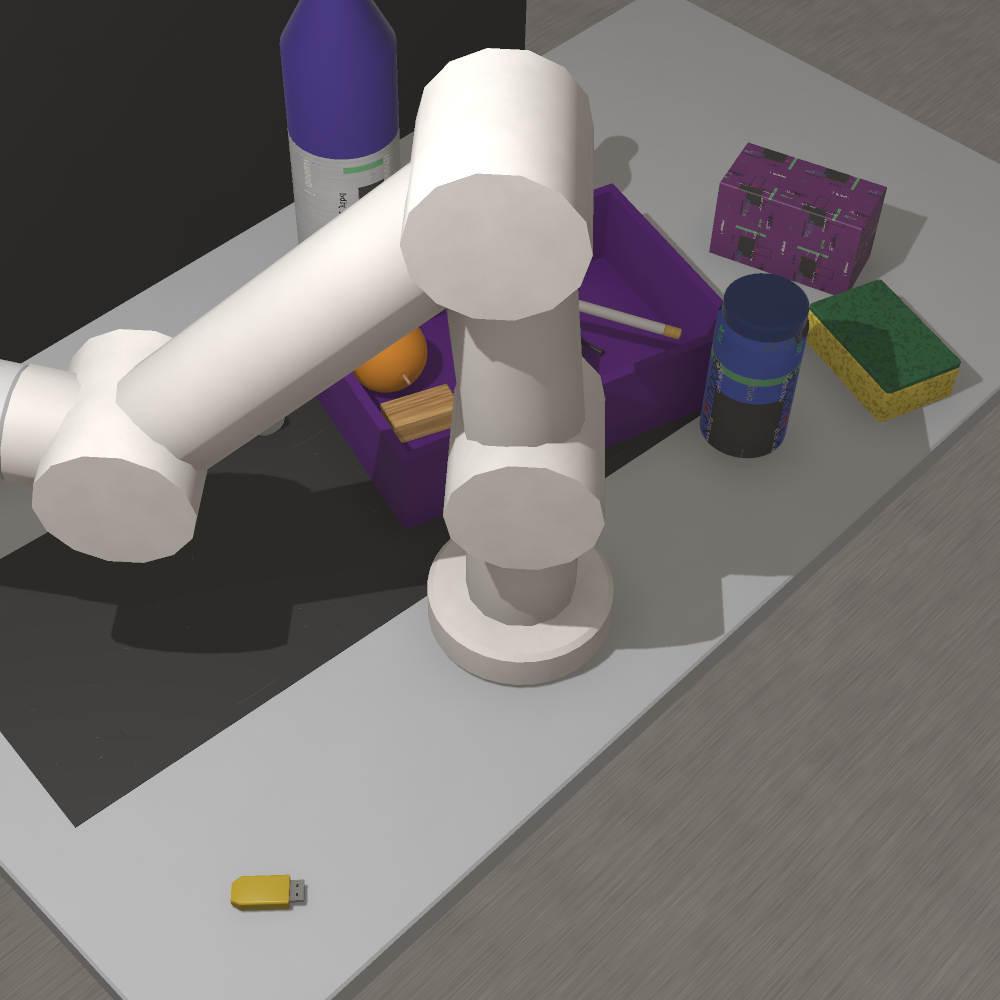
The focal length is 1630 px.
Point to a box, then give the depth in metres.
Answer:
(796, 219), 1.369 metres

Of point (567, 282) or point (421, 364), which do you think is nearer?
point (567, 282)

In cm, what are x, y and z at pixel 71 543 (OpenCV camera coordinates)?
(-26.7, 2.7, 101.9)

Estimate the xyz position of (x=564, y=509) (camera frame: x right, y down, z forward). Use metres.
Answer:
(0.040, 0.006, 1.005)

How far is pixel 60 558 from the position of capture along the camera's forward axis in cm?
120.0

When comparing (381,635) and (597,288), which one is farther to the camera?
(597,288)

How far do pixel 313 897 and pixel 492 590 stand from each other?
23.3 centimetres

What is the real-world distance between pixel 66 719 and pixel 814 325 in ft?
2.192

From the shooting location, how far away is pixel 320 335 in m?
0.915

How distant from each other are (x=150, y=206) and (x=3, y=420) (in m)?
0.684

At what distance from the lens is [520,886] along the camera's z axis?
5.562ft

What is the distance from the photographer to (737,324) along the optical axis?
118.2cm

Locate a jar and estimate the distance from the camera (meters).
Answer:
(754, 365), 1.197 meters

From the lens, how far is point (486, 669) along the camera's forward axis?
112.4 cm

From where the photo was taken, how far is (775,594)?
3.925 feet

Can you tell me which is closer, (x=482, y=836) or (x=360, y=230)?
(x=360, y=230)

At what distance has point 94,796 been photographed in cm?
107.1

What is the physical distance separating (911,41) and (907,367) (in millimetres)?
1606

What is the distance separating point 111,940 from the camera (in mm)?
1007
